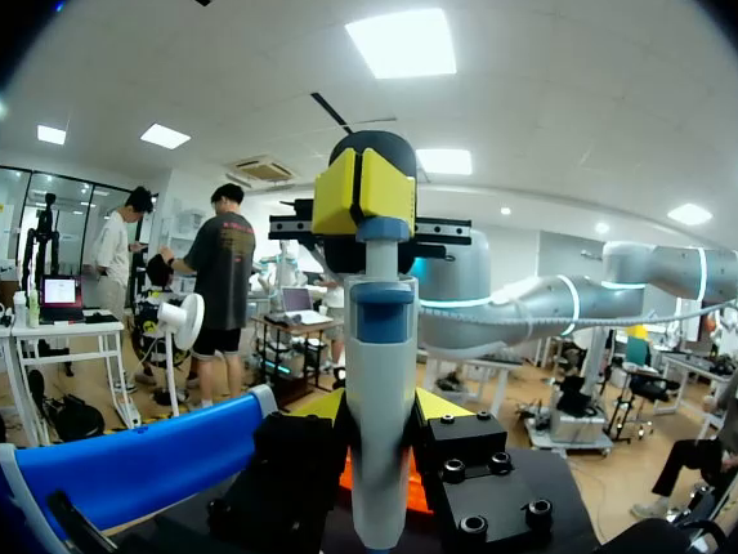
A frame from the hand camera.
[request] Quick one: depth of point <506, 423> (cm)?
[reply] ~203.7 cm
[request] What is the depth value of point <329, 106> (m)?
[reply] ~2.101 m
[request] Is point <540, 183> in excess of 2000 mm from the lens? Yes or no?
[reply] yes
